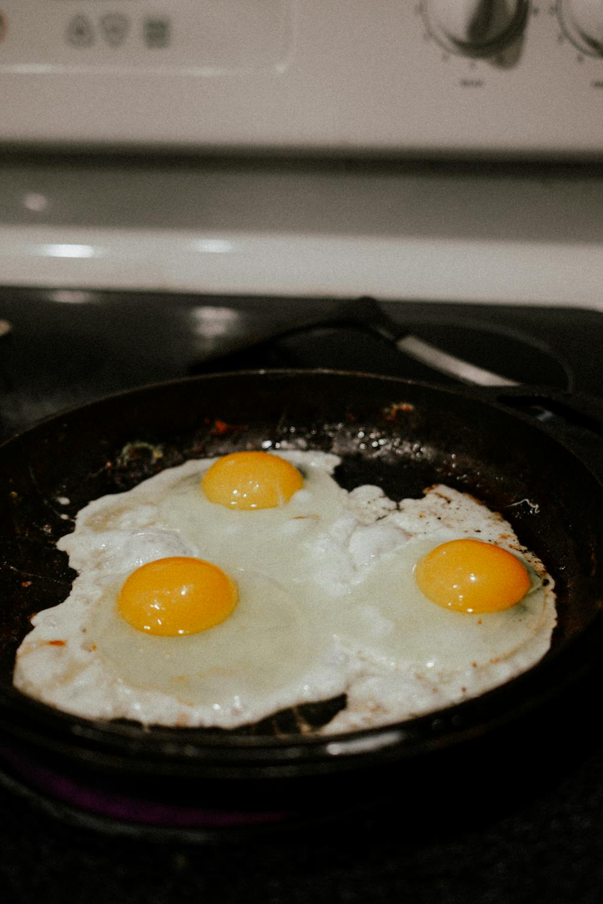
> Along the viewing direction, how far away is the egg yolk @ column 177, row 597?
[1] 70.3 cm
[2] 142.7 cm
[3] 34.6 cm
3
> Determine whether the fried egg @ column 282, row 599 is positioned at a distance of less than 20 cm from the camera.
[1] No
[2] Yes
1
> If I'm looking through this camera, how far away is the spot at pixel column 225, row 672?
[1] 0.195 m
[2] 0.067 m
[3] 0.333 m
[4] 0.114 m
3
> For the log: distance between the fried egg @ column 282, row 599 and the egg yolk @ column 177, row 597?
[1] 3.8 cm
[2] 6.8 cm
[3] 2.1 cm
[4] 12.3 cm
1
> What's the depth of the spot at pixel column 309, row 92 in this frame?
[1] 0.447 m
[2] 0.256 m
1
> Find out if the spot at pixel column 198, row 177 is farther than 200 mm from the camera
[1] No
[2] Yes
2
